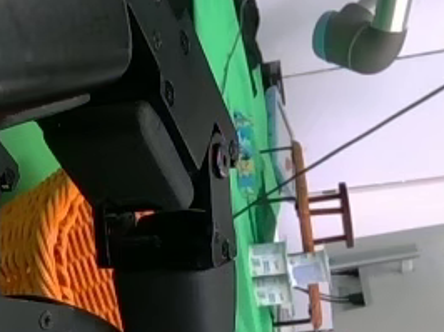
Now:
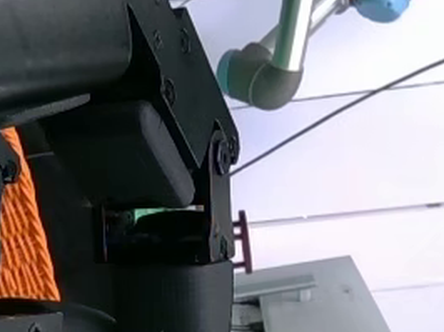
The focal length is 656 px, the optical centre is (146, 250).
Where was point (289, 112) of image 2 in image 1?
[396, 72]
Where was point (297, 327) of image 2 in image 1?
[399, 299]
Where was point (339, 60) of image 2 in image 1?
out of view
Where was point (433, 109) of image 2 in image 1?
out of view
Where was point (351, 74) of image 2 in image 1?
out of view
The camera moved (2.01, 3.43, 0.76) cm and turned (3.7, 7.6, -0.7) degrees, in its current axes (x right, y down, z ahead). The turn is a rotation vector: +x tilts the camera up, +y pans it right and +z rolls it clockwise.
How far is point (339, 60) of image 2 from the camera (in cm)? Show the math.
Same point in image 1: out of view, so can't triangulate
Depth ≈ 200.1 cm
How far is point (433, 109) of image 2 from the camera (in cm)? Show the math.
Same point in image 1: out of view, so can't triangulate
Depth ≈ 205.7 cm
